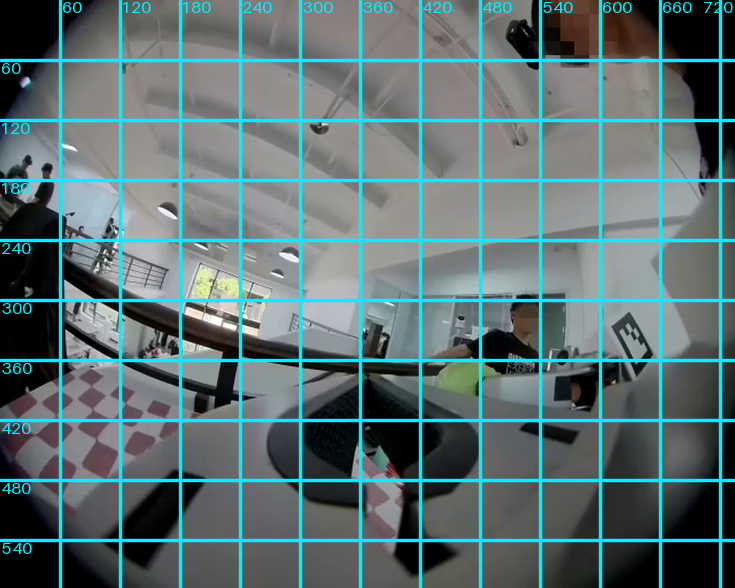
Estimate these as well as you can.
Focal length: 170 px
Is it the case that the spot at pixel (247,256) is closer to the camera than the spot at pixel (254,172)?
No.
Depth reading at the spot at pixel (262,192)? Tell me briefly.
Its depth is about 3.33 m.
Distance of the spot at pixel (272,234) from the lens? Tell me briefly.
Estimated at 5.01 m.
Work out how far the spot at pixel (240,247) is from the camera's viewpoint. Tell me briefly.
5.33 m from the camera.
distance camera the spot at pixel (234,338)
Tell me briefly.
Estimated at 0.48 m.
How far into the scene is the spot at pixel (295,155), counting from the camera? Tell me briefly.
2.42 m from the camera.
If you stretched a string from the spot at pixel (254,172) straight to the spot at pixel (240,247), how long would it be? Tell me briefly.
The distance is about 3.30 m.
